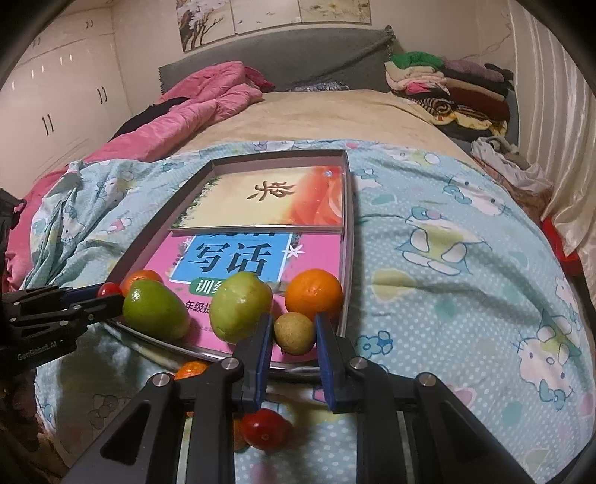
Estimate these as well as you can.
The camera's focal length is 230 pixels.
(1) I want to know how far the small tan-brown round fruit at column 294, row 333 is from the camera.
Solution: 106 mm
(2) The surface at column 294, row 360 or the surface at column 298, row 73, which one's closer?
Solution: the surface at column 294, row 360
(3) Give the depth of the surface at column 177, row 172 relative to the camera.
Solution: 398 mm
